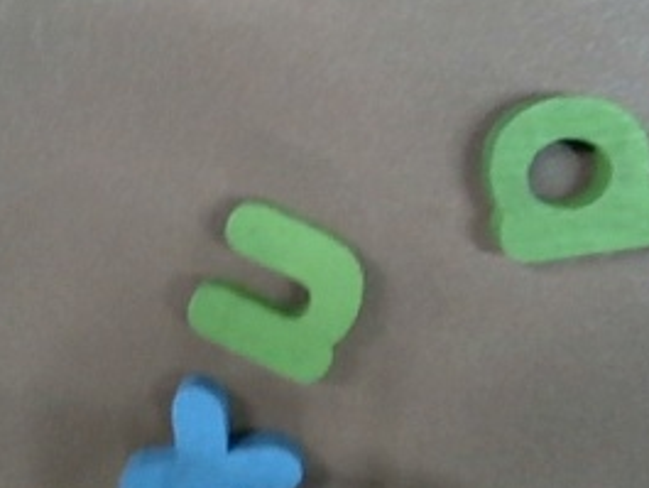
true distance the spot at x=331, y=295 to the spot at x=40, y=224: 4.9 cm
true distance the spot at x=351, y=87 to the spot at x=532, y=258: 3.8 cm
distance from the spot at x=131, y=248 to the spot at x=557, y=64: 7.3 cm
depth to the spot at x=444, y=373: 15.8 cm
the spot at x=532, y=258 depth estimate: 14.7 cm
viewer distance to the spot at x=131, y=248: 15.4 cm
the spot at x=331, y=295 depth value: 14.8 cm
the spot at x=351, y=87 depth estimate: 15.0 cm
